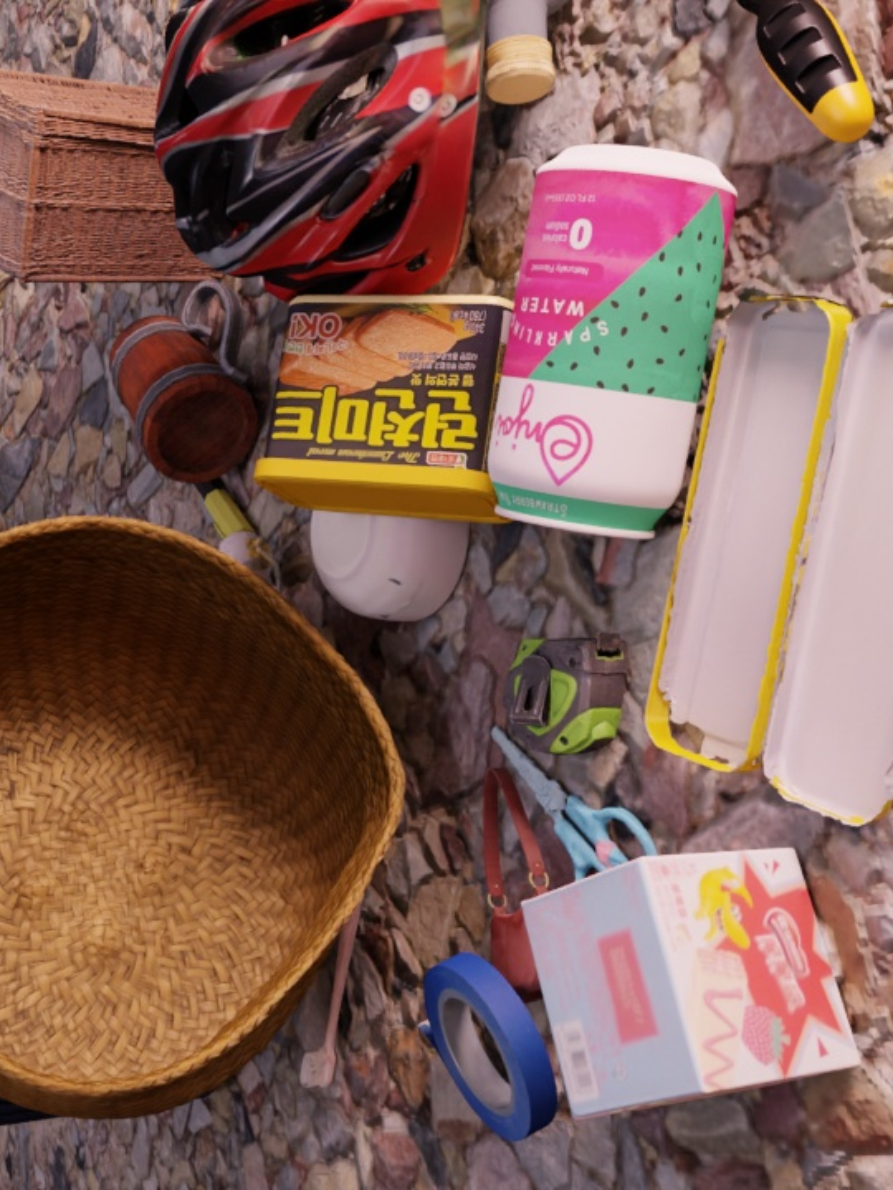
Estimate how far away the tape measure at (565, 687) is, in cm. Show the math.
Edges: (504, 691), (626, 691)
Real span ≈ 6.0 cm
Span in pixels = 626 − 504 = 122 px
Focal length ≈ 1520 px
Depth = focal length × real span / span in pixels = 1520 × 6.0 / 122 = 74.8 cm
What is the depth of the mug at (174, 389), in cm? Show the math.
Edges: (142, 317), (227, 474)
Real span ≈ 12.4 cm
Span in pixels = √((227 − 142)² + (474 − 317)²) = 179 px
Depth = focal length × real span / span in pixels = 1520 × 12.4 / 179 = 105.3 cm
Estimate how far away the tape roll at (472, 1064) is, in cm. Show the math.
Edges: (437, 963), (542, 1129)
Real span ≈ 9.9 cm
Span in pixels = √((542 − 437)² + (1129 − 963)²) = 196 px
Depth = focal length × real span / span in pixels = 1520 × 9.9 / 196 = 76.8 cm
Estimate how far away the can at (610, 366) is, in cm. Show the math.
Edges: (645, 148), (578, 533)
Real span ≈ 17.8 cm
Span in pixels = √((645 − 578)² + (533 − 148)²) = 391 px
Depth = focal length × real span / span in pixels = 1520 × 17.8 / 391 = 69.2 cm
